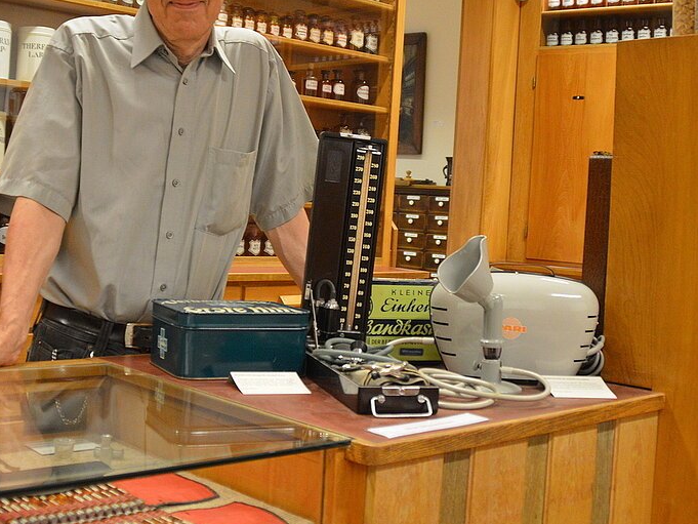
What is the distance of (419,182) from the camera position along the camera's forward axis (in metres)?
7.66

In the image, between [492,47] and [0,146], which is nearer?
[0,146]

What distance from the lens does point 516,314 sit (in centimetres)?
175

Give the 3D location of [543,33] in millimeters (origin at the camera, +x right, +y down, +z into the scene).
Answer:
(1172, -1375, 5892)

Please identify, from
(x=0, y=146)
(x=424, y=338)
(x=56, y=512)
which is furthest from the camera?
(x=0, y=146)

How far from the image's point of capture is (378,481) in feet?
3.91

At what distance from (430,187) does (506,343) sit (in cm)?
552

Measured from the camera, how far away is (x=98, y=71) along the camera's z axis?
1878 mm

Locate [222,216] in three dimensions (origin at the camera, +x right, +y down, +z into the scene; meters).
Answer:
(-0.25, -0.09, 2.01)

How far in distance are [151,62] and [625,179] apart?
94 centimetres

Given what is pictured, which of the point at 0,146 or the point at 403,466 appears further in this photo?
the point at 0,146

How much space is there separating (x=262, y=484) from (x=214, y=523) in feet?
0.31

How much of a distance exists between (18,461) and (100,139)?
1.02 m

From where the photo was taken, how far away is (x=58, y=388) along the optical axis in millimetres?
1343

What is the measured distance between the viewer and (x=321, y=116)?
4.61 metres

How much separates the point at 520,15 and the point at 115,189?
4442mm

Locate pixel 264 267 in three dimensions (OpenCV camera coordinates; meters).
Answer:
(-0.35, 0.02, 4.17)

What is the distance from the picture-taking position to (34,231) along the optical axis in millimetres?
1793

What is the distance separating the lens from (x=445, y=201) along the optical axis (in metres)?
7.19

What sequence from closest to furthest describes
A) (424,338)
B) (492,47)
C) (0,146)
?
(424,338), (0,146), (492,47)

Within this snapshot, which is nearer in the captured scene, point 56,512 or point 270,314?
point 56,512

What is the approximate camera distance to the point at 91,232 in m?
1.87

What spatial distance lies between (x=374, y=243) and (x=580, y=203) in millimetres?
4256
